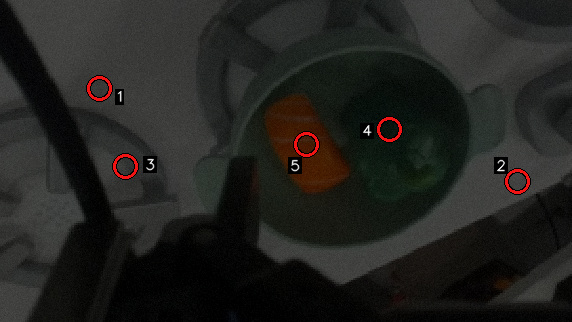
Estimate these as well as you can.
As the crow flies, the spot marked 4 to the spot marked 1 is 6.3in.
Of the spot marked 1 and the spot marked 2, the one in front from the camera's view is the spot marked 1.
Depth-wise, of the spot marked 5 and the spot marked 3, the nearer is the spot marked 5.
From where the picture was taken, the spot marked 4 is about 10.9in away.
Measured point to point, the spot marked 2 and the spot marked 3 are 10.2in apart.
